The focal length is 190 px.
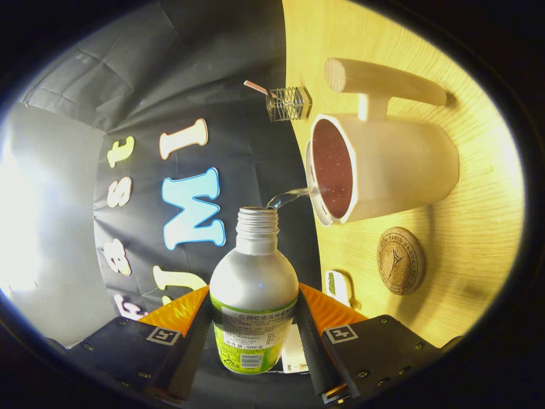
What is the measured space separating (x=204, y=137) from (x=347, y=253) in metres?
0.722

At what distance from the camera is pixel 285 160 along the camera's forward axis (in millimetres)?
670

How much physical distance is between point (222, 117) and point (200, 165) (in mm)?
269

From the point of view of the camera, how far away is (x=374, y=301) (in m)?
0.216

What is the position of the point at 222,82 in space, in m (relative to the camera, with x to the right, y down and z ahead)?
(-0.215, -0.672, 0.682)

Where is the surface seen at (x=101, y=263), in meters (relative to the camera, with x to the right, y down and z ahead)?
(-0.972, 0.384, 0.670)

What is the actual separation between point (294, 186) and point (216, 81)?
68.4 cm

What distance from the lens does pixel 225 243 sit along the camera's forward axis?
0.636m

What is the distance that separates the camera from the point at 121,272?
65.1cm

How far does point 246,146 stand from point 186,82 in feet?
1.712

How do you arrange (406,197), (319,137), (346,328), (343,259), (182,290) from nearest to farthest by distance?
1. (346,328)
2. (406,197)
3. (319,137)
4. (343,259)
5. (182,290)

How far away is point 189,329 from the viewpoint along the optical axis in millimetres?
70

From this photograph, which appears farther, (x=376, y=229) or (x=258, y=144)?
(x=258, y=144)

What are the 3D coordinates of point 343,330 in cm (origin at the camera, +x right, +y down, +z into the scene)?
(3.7, 6.9, 6.6)

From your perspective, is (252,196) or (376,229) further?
(252,196)

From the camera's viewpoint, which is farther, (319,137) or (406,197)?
(319,137)

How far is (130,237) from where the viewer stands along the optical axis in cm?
67.0

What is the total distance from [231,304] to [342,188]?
123mm

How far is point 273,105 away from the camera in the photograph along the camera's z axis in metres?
0.393

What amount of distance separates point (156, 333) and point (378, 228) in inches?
10.53

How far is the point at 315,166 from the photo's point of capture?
0.157 metres

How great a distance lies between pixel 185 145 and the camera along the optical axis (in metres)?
0.714

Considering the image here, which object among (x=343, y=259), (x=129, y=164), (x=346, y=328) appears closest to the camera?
(x=346, y=328)
